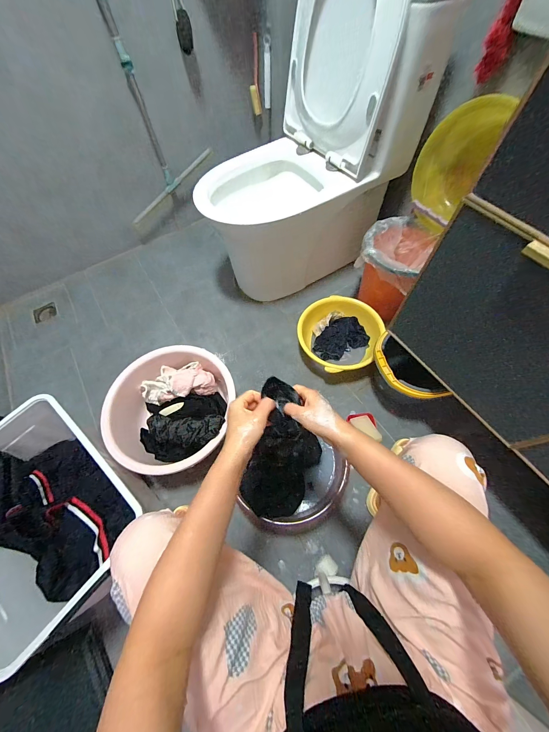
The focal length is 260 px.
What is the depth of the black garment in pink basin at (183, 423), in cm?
82.5
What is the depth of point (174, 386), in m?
0.836
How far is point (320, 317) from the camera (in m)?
0.938
